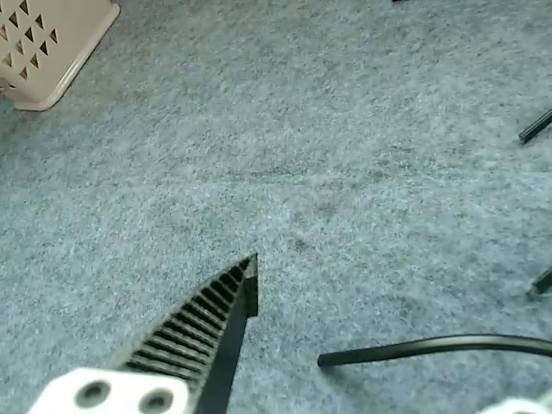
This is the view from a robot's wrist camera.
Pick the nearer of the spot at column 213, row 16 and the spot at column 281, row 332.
The spot at column 281, row 332
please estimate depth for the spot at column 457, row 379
Approx. 5.6 inches
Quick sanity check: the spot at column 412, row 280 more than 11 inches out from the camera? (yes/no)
No
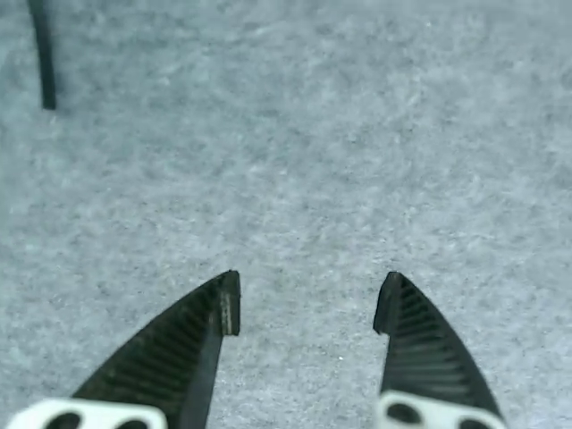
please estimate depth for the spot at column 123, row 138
Approx. 6.3 inches
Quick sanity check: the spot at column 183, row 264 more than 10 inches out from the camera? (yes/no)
No
